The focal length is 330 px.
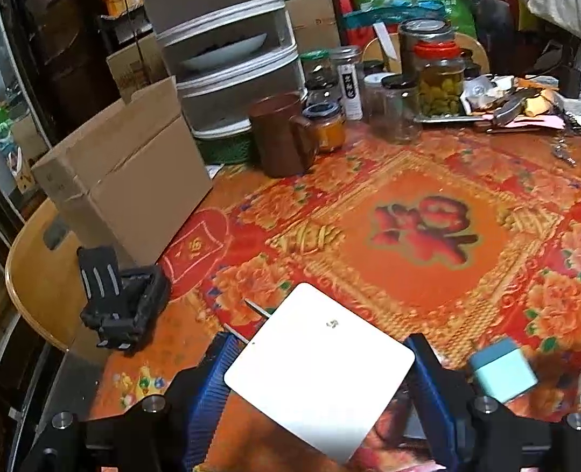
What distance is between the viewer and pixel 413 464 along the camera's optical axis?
18.9 centimetres

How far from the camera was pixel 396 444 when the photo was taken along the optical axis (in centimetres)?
20.6

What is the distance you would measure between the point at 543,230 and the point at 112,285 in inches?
19.68

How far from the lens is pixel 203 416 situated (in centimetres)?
7.7

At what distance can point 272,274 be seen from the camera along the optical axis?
0.38 m

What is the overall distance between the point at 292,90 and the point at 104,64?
852mm

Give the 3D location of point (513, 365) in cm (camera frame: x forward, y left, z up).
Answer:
(19.1, -16.5, -9.6)

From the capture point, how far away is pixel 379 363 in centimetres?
9.5

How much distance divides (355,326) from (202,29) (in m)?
0.52

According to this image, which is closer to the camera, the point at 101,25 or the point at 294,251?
the point at 294,251

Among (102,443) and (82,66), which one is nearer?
(102,443)

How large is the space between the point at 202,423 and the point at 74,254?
631 millimetres

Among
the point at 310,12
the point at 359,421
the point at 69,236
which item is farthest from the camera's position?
the point at 310,12

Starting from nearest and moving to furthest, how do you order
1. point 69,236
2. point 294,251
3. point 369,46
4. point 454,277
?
point 454,277, point 294,251, point 69,236, point 369,46

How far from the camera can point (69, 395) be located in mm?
308

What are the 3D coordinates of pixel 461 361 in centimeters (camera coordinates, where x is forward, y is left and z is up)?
(24.0, -14.4, -10.6)

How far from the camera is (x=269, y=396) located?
93 millimetres

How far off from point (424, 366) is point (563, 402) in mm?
224

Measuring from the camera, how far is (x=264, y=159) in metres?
0.52

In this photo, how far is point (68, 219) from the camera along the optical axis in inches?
15.21

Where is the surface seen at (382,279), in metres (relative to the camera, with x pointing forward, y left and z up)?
(0.330, -0.094, -0.044)

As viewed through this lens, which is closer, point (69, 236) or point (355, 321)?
point (355, 321)

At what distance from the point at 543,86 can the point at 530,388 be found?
62.9cm
